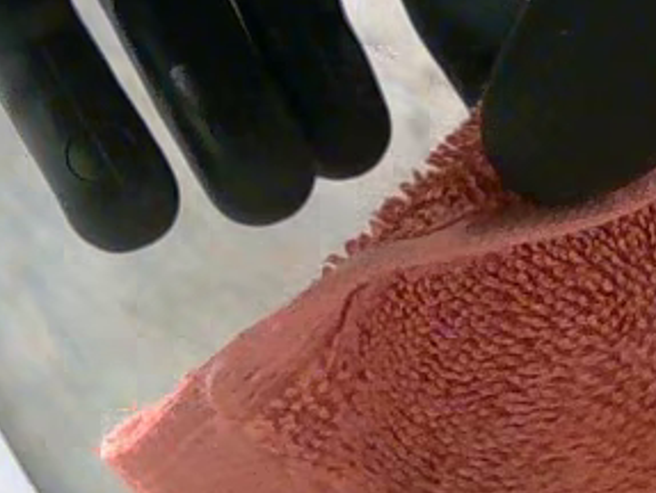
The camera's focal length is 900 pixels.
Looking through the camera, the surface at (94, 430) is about 0.687 m away.
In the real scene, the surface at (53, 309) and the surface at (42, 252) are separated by 0.056 m, point to point.
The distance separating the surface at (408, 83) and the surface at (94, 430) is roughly 0.353 m.
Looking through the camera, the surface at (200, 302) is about 0.683 m away.
